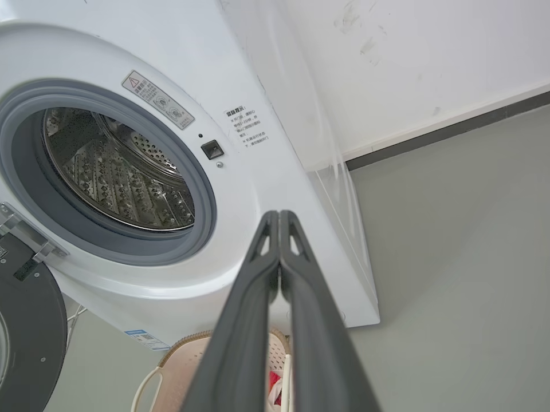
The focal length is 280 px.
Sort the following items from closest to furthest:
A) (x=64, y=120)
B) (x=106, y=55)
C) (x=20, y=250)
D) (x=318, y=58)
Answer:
(x=106, y=55), (x=20, y=250), (x=64, y=120), (x=318, y=58)

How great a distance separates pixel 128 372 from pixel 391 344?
72.5cm

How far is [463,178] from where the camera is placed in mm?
759

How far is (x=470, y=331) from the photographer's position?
0.50 meters

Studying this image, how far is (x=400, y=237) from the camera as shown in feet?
2.37

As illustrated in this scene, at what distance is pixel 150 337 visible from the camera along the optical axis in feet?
2.32

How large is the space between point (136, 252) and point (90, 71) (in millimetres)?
335

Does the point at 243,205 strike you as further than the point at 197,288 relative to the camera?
No

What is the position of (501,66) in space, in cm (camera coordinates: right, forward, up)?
(62.5, 75.3, 38.7)

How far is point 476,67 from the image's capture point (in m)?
0.76

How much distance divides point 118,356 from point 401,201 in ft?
3.21

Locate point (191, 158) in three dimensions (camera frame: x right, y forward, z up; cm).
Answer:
(-11.1, 37.4, 6.3)

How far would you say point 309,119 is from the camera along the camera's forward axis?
0.49 m

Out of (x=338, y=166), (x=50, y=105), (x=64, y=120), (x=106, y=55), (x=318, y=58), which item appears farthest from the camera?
(x=318, y=58)

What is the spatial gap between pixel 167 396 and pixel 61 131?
22.24 inches

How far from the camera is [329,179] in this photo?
49.0 centimetres

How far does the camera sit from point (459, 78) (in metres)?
0.79

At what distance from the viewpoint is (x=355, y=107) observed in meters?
0.88

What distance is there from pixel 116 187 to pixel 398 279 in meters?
0.73

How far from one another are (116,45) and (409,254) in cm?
67.9

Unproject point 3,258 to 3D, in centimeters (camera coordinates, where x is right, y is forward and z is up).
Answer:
(-45.6, 46.1, -8.9)

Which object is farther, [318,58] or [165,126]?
[318,58]
